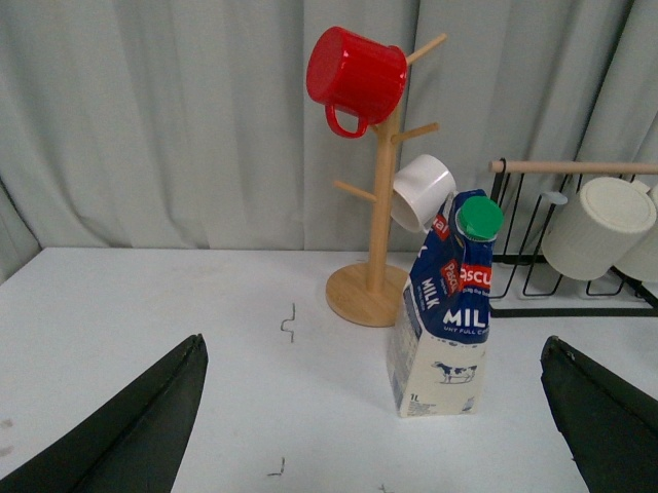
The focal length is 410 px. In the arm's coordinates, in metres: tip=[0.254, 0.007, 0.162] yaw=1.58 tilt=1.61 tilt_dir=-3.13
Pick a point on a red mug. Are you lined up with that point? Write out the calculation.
Red mug: pixel (355, 74)
Going straight down, the gripper lands: below the image
Gap right in the image ≈ 0.012 m
Gap up in the image ≈ 0.294 m
Image right, in the arm's axes = (cos(yaw), sin(yaw)) = (cos(1.58), sin(1.58)) = (-0.009, 1.000)
Image up, in the arm's axes = (-sin(yaw), cos(yaw)) = (-1.000, -0.009)
Move = gap right × image right + gap up × image up = 0.012 × (-0.009, 1.000) + 0.294 × (-1.000, -0.009) = (-0.294, 0.009) m
Target = tip + move = (0.254, 0.007) + (-0.294, 0.009) = (-0.040, 0.016) m
Length of the move = √((-0.294)² + 0.009²) = 0.294 m
Lined up (within 0.02 m)? 0.294 ≥ 0.02, so no
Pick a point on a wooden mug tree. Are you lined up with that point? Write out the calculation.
Wooden mug tree: pixel (364, 292)
Going straight down, the gripper lands: below the image
Gap right in the image ≈ 0.043 m
Gap up in the image ≈ 0.355 m
Image right, in the arm's axes = (cos(yaw), sin(yaw)) = (cos(1.58), sin(1.58)) = (-0.009, 1.000)
Image up, in the arm's axes = (-sin(yaw), cos(yaw)) = (-1.000, -0.009)
Move = gap right × image right + gap up × image up = 0.043 × (-0.009, 1.000) + 0.355 × (-1.000, -0.009) = (-0.355, 0.040) m
Target = tip + move = (0.254, 0.007) + (-0.355, 0.040) = (-0.101, 0.047) m
Length of the move = √((-0.355)² + 0.040²) = 0.357 m
Lined up (within 0.02 m)? 0.357 ≥ 0.02, so no
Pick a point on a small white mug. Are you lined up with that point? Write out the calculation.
Small white mug: pixel (424, 184)
Going straight down, the gripper lands: below the image
Gap right in the image ≈ 0.098 m
Gap up in the image ≈ 0.356 m
Image right, in the arm's axes = (cos(yaw), sin(yaw)) = (cos(1.58), sin(1.58)) = (-0.009, 1.000)
Image up, in the arm's axes = (-sin(yaw), cos(yaw)) = (-1.000, -0.009)
Move = gap right × image right + gap up × image up = 0.098 × (-0.009, 1.000) + 0.356 × (-1.000, -0.009) = (-0.357, 0.095) m
Target = tip + move = (0.254, 0.007) + (-0.357, 0.095) = (-0.103, 0.102) m
Length of the move = √((-0.357)² + 0.095²) = 0.369 m
Lined up (within 0.02 m)? 0.369 ≥ 0.02, so no
